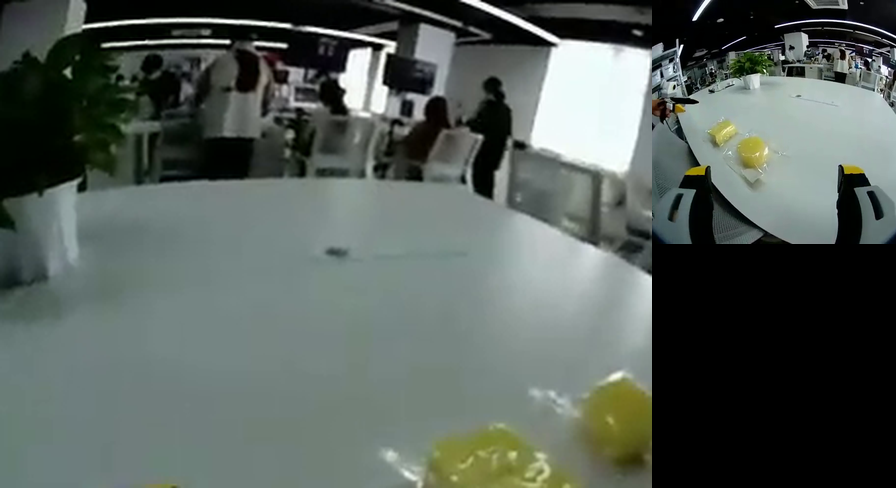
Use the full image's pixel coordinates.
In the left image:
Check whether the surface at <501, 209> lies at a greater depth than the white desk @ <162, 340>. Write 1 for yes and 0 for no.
1
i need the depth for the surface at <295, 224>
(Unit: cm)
77.3 cm, roughly.
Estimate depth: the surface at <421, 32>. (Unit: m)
The camera is 5.793 m from the surface at <421, 32>.
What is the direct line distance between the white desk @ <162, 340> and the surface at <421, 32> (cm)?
Roughly 657.2 cm in a straight line.
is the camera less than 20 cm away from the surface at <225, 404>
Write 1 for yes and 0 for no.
0
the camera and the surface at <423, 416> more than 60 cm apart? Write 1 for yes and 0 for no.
0
